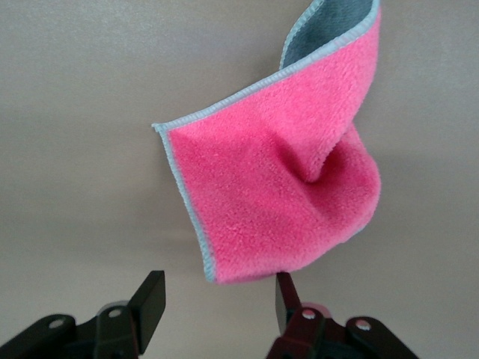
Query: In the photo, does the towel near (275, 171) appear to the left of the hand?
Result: no
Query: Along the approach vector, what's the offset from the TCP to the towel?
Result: ~3.0 centimeters
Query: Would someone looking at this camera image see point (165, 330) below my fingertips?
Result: yes
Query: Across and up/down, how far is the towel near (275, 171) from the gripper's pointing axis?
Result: right: 3.3 centimeters, then up: 6.2 centimeters
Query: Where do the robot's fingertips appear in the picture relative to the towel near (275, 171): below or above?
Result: below
